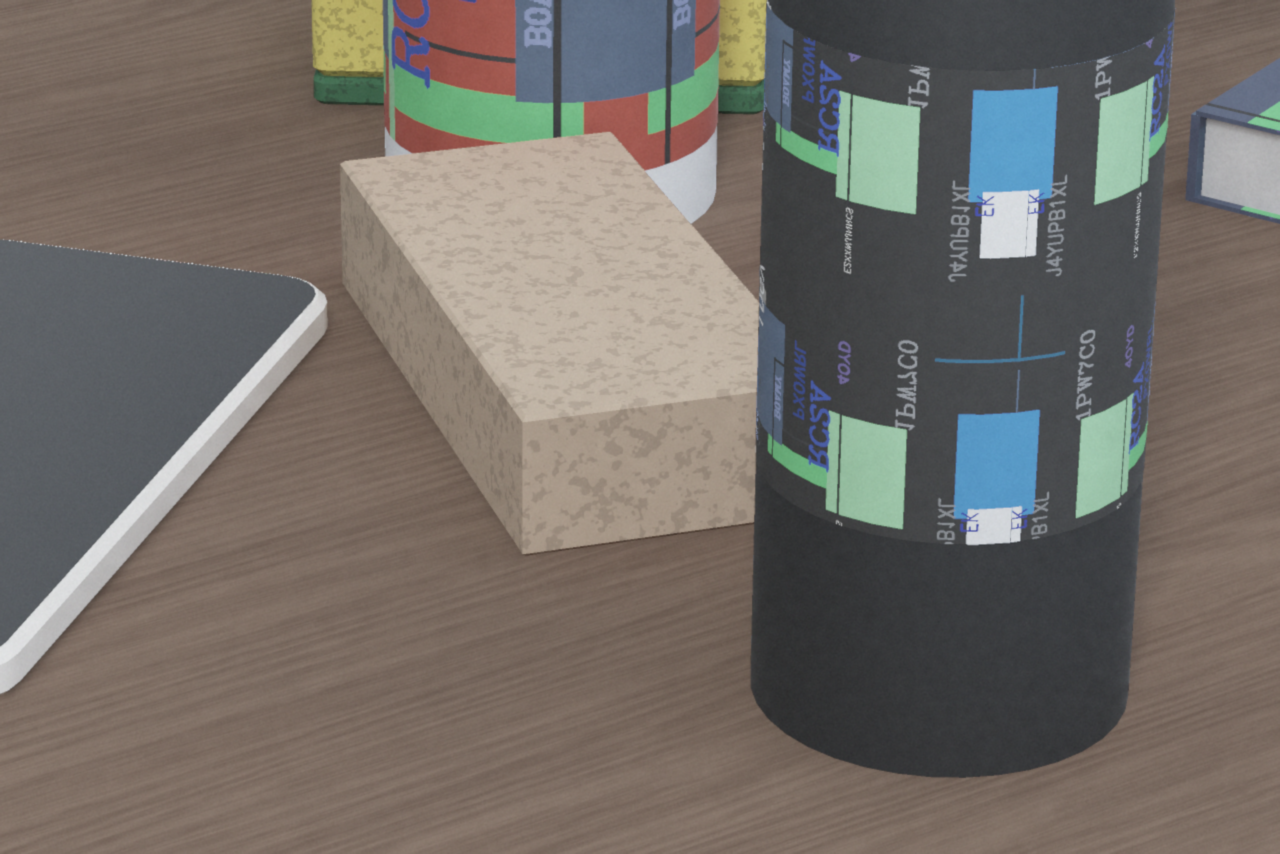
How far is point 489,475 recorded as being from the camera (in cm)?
74.5

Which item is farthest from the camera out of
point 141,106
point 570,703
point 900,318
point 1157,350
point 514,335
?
point 141,106

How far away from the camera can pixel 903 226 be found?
629 mm

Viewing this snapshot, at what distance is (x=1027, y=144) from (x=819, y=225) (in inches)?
1.36

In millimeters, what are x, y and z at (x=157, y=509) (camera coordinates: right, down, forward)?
(-81, 14, 737)

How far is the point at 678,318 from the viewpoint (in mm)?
757

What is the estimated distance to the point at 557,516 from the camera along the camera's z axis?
2.393ft

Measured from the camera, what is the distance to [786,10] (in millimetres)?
632

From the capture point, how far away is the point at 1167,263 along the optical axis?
0.85 meters

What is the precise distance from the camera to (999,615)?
0.66 m

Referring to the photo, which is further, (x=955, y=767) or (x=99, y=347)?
(x=99, y=347)

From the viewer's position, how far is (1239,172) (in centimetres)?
86.9

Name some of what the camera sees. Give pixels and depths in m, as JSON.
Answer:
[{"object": "box", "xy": [561, 335], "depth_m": 0.750}]

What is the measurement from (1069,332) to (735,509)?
115 millimetres

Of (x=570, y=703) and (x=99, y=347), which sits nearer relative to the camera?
(x=570, y=703)

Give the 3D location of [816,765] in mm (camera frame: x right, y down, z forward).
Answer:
(27, 52, 669)

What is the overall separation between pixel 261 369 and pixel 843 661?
6.29 inches

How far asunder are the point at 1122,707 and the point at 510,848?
0.10 meters
